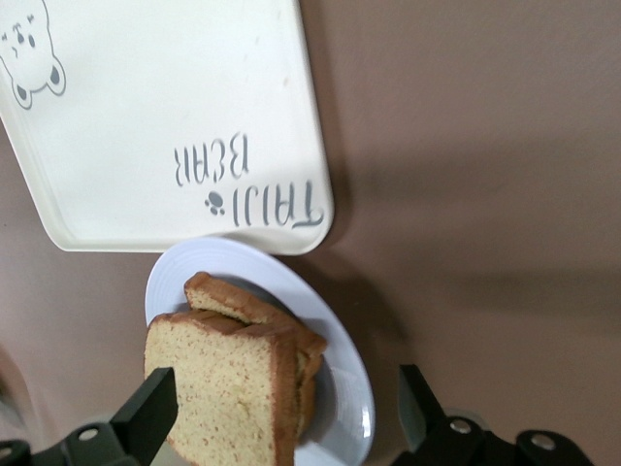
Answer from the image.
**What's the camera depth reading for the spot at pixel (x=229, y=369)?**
0.245m

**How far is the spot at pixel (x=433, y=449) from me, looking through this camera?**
0.093m

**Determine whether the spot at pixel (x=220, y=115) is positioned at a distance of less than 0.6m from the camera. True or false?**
true

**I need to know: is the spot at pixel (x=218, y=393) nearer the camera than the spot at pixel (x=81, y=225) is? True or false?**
true

